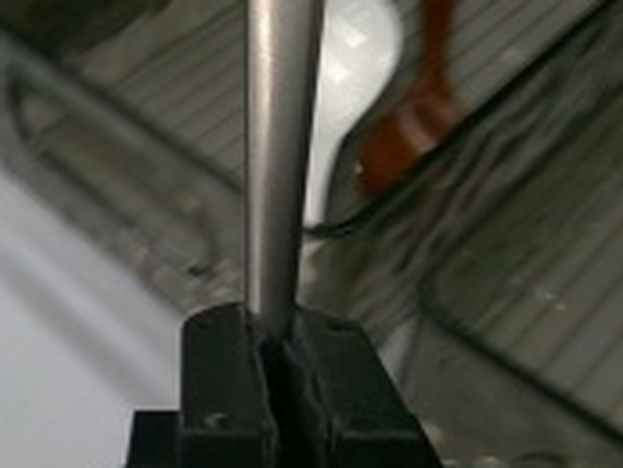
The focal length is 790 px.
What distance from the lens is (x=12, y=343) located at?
0.225 m

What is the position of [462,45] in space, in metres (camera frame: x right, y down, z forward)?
(0.057, -0.073, 0.326)

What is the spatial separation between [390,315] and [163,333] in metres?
0.066

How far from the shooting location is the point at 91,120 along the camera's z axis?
0.195m

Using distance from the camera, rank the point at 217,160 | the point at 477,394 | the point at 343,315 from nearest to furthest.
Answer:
the point at 477,394 → the point at 343,315 → the point at 217,160

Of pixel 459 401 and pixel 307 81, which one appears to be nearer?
pixel 307 81

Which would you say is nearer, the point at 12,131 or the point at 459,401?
the point at 459,401

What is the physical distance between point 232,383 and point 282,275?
17 millimetres

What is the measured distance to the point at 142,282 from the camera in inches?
9.49

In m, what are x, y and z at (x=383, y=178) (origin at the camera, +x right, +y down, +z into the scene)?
(0.022, -0.017, 0.259)

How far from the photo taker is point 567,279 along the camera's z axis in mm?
253

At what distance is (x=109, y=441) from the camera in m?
0.206

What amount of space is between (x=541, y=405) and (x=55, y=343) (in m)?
0.143

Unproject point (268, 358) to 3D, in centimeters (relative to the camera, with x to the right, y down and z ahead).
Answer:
(-0.5, 1.5, 9.3)

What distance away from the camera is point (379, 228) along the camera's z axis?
171mm

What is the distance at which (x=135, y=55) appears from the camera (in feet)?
1.026

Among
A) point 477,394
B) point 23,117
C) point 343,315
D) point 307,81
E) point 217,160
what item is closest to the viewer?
point 307,81

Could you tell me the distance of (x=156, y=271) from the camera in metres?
0.225

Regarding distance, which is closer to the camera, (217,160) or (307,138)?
(307,138)

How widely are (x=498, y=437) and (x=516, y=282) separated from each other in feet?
0.326

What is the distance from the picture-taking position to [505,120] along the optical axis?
7.72 inches

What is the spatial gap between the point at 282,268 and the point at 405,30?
0.843 ft

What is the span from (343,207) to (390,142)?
0.99 inches
